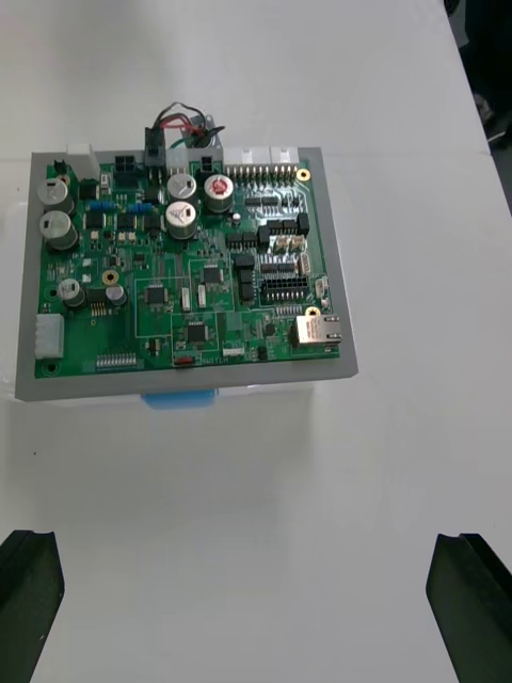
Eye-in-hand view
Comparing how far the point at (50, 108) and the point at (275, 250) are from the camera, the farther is the point at (50, 108).
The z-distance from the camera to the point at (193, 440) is 37.2cm.
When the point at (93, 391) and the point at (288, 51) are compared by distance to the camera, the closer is the point at (93, 391).
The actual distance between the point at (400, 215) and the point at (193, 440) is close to 31.9cm.
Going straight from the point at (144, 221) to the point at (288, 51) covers 39.2cm.
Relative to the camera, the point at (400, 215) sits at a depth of 45.1cm.
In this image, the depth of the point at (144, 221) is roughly 26.2cm.
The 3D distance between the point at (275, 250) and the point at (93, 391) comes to 13.7cm.
